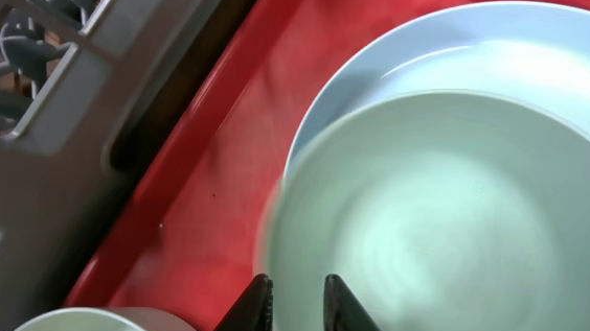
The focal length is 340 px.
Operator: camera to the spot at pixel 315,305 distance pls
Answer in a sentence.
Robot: That's 0.134 metres.
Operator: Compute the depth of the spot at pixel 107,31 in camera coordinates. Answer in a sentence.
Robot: Its depth is about 0.141 metres.
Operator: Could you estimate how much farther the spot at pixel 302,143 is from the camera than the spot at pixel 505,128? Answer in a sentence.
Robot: The spot at pixel 302,143 is farther by 0.028 metres.
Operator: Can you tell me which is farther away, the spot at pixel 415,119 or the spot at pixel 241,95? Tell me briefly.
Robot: Looks like the spot at pixel 241,95.
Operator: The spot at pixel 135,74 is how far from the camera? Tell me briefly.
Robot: 0.160 metres, roughly.
